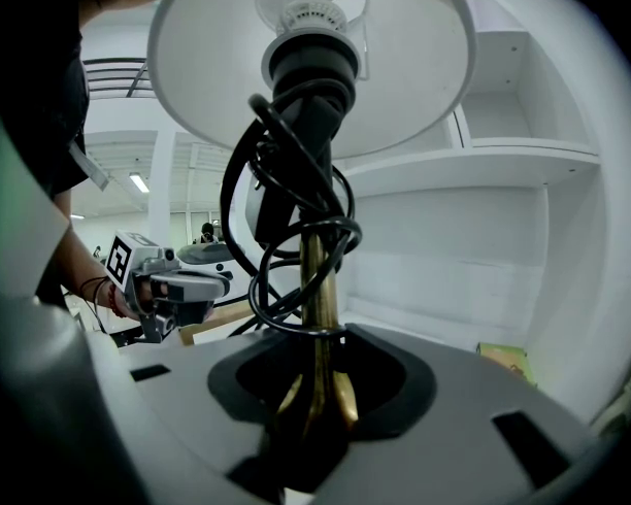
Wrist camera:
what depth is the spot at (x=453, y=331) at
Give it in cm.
37.1 cm
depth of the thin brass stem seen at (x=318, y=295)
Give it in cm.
9.3 cm
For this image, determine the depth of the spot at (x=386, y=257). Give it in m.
0.538 m
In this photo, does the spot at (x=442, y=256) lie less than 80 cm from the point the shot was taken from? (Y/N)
Y
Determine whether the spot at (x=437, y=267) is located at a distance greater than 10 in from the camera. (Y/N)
Y
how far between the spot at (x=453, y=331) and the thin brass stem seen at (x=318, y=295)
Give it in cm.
56.7 cm
